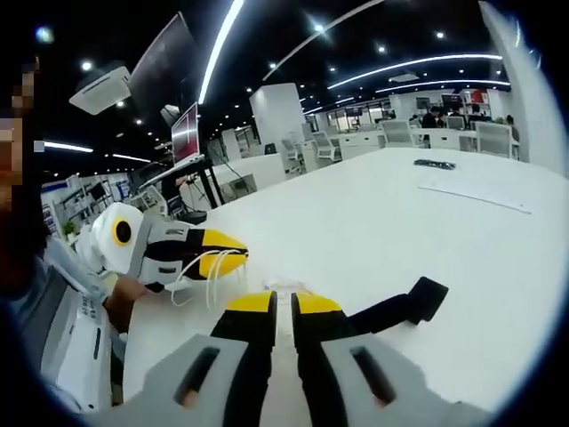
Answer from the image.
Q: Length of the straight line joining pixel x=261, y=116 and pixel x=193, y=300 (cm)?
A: 528.2 cm
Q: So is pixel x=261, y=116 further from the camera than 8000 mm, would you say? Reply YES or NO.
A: NO
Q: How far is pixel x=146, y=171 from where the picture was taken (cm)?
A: 490.3 cm
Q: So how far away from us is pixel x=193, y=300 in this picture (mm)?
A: 203 mm
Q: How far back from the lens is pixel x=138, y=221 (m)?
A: 0.163 m
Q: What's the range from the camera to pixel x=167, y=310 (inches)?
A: 7.4 in
